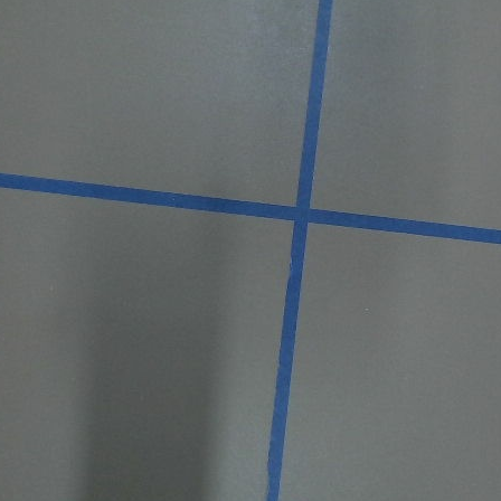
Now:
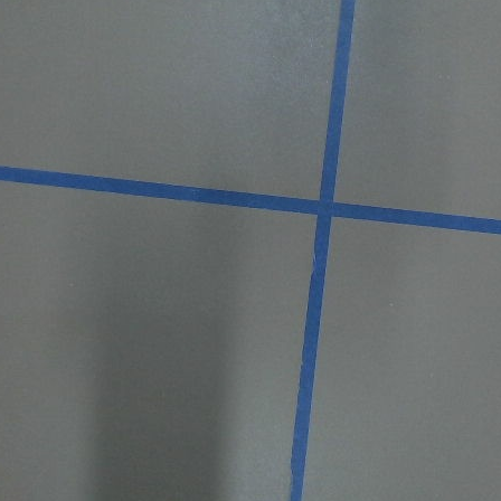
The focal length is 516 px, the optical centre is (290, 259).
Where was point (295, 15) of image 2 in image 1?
[273, 26]
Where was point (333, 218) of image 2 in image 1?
[310, 224]
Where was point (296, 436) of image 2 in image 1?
[273, 438]
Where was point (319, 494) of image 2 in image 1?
[295, 496]
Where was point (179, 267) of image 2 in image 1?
[159, 272]
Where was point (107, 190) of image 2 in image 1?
[89, 197]
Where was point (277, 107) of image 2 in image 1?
[256, 116]
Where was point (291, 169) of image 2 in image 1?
[269, 176]
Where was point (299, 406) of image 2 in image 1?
[276, 409]
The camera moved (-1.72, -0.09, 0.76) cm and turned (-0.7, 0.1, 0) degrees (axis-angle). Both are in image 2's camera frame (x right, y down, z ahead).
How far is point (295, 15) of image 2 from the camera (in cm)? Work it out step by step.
Same point in image 1: (273, 26)
Lens distortion: small
With the camera's turn undone = (273, 26) rotated by (0.7, -0.1, 0) degrees = (272, 18)
Parallax in x = 272 - 295 = -23 px
Pixels from centre = 272 - 290 = -18 px
Depth = (focal length * move right - pixels from centre * move ahead) / parallax = (516 * (-1.72) - (-18) * 0.76) / (-23) = (-887.52 - (-13.68)) / (-23) = -873.84 / (-23) = 38.0 cm
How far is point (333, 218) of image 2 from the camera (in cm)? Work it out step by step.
Same point in image 1: (310, 224)
Lens distortion: small
With the camera's turn undone = (310, 224) rotated by (0.7, -0.1, 0) degrees = (309, 218)
Parallax in x = 309 - 333 = -24 px
Pixels from centre = 309 - 290 = 19 px
Depth = (focal length * move right - pixels from centre * move ahead) / parallax = (516 * (-1.72) - 19 * 0.76) / (-24) = (-887.52 - 14.44) / (-24) = -901.96 / (-24) = 37.6 cm
